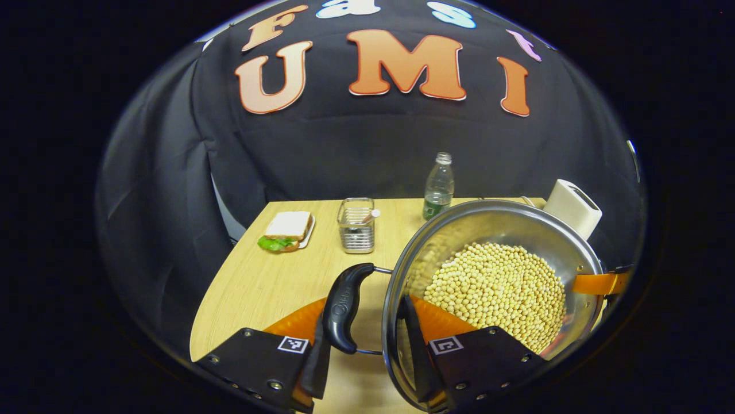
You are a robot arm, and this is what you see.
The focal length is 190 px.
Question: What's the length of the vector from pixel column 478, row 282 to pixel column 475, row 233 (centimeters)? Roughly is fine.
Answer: 7 cm.

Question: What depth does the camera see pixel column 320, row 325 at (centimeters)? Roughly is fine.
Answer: 9 cm.

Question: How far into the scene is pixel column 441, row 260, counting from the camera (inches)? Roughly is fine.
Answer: 7 in.

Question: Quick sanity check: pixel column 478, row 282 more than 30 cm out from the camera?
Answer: No.

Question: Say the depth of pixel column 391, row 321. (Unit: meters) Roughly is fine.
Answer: 0.09 m.

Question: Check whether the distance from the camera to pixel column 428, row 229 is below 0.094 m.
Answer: No.

